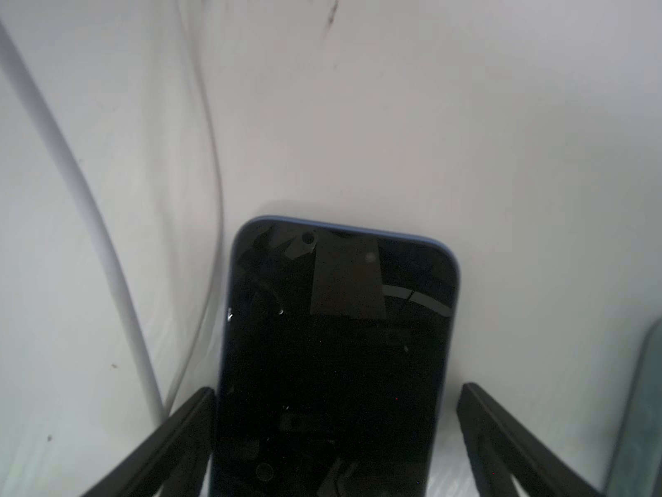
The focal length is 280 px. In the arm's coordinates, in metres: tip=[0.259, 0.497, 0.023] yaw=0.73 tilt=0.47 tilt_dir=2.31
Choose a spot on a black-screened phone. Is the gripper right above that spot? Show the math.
Black-screened phone: pixel (338, 344)
Going straight down, the gripper lands at: (337, 401)
Error right in the picture ≈ 0.000 m
Error up in the picture ≈ 0.020 m
Picture right, in the arm's axes = (cos(yaw), sin(yaw)) = (cos(0.73), sin(0.73)) = (0.745, 0.667)
Picture up, in the arm's axes = (-sin(yaw), cos(yaw)) = (-0.667, 0.745)
Move = error right × picture right + error up × picture up = 0.000 × (0.745, 0.667) + 0.020 × (-0.667, 0.745) = (-0.013, 0.015) m
Target = tip + move = (0.259, 0.497) + (-0.013, 0.015) = (0.246, 0.512) m
Distance to move = √((-0.013)² + 0.015²) = 0.01985 m
Lined up (within 0.02 m)? 0.01985 < 0.02, so yes
